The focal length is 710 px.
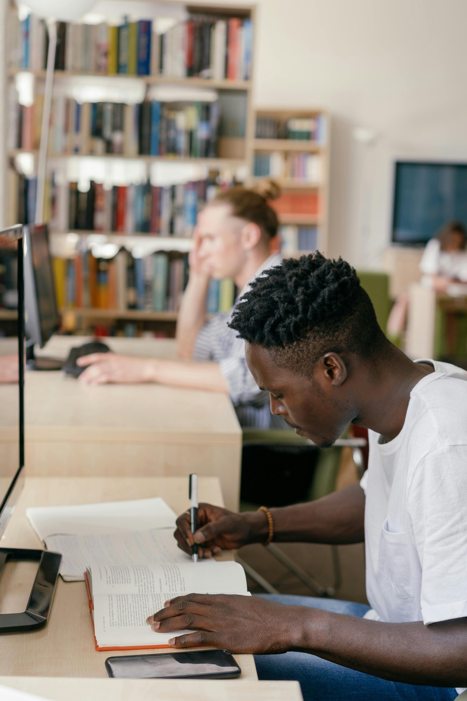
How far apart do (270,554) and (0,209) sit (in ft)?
4.99

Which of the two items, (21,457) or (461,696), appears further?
(21,457)

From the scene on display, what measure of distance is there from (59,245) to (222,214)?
1.67 metres

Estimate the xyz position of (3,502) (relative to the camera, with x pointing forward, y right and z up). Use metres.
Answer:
(0.96, -0.31, -0.21)

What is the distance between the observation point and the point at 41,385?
1.85 meters

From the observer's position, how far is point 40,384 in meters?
1.87

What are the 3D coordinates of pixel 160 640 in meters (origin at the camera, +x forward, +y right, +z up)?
(0.82, -0.09, -0.34)

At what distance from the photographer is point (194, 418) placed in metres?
1.61

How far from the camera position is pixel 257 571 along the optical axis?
2.33 m

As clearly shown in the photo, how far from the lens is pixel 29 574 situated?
997mm

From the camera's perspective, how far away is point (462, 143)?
6.54m

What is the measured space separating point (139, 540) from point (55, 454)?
0.45 metres

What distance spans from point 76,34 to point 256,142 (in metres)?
2.79

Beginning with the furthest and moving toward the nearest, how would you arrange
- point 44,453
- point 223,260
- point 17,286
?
point 223,260
point 44,453
point 17,286

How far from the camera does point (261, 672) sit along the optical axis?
100 cm

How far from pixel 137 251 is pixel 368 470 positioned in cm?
352

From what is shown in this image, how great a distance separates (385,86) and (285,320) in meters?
6.05

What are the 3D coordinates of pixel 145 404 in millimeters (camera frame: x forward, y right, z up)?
(1705, -213, -131)

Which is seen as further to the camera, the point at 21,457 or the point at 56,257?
the point at 56,257

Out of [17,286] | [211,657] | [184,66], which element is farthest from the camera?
[184,66]

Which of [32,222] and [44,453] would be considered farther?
[32,222]

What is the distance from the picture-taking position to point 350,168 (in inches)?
252

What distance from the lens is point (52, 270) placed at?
90.3 inches
